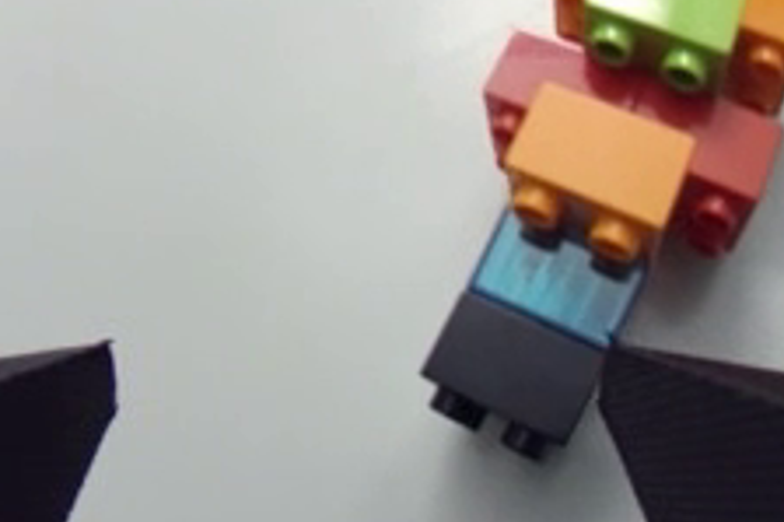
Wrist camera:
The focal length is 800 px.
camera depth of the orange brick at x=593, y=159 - 5 inches
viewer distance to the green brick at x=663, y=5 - 6 inches
